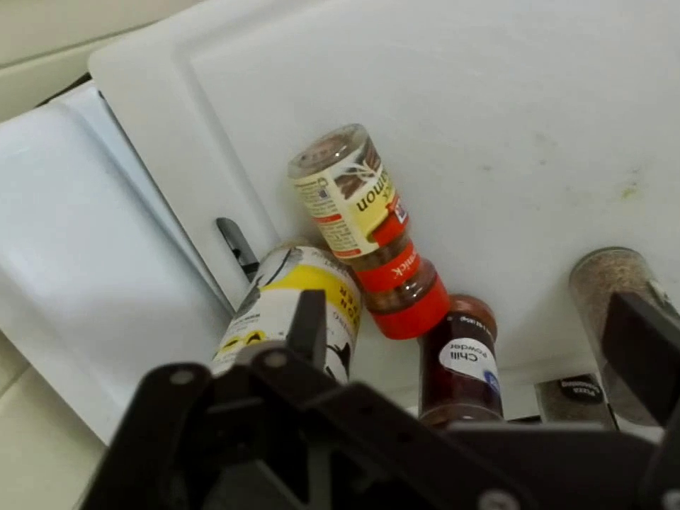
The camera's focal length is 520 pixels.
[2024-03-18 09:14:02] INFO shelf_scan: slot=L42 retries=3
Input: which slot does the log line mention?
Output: slot L42
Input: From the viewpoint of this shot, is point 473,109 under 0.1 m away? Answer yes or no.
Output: No.
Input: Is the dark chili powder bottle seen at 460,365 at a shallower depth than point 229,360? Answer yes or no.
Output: No.
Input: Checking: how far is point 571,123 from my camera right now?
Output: ~0.249 m.
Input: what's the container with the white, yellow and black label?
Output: a cylindrical container, lying at an angle on the white surface
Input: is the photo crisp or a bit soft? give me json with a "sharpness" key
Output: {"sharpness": "a bit soft"}
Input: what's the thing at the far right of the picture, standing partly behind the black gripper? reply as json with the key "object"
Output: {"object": "clear jar of brownish ground seasoning"}
